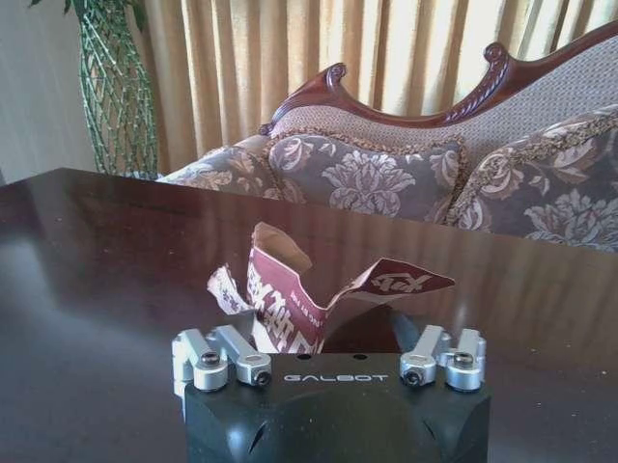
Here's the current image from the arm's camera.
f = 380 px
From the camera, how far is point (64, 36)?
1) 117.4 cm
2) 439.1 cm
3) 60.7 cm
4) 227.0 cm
4
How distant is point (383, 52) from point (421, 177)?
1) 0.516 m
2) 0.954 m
2
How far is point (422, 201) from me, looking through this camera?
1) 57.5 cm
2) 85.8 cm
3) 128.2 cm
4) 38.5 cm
3
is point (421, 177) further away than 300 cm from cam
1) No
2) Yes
1
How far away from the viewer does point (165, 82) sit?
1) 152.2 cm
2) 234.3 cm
2
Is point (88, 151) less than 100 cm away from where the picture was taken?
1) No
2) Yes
1
